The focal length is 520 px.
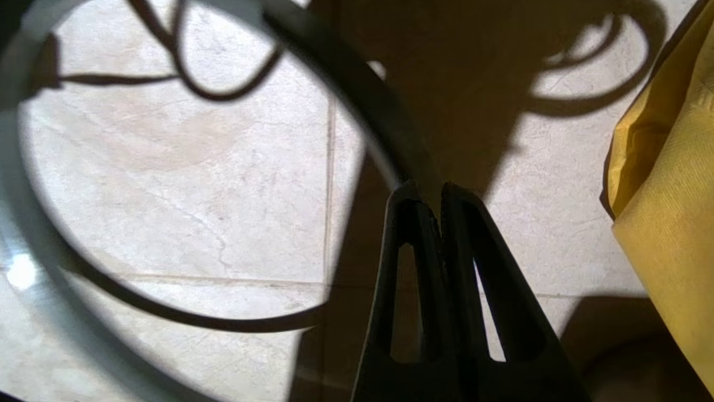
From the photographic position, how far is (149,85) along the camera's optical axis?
280 mm

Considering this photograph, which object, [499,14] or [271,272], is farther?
[271,272]

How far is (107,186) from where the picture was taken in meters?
0.318

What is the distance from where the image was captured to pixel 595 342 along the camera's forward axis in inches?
15.39

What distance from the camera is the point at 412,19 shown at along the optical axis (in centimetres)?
25.2

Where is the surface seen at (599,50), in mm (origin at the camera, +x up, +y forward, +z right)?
(76, 259, 122)

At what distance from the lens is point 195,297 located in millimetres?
369

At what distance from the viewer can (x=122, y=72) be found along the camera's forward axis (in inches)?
10.86

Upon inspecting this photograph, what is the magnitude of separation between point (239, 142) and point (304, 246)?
8.1 centimetres

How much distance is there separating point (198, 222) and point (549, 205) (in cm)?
21.7

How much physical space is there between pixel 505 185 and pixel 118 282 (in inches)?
10.36

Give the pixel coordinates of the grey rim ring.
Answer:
[5, 193]

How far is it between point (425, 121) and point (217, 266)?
6.66 inches

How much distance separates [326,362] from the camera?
1.330ft

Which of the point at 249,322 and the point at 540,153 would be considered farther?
the point at 249,322

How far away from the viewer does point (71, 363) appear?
16.25 inches

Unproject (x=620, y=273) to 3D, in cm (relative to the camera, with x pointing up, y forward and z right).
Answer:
(-5.0, 34.8, 18.2)

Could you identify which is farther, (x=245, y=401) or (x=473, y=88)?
(x=245, y=401)
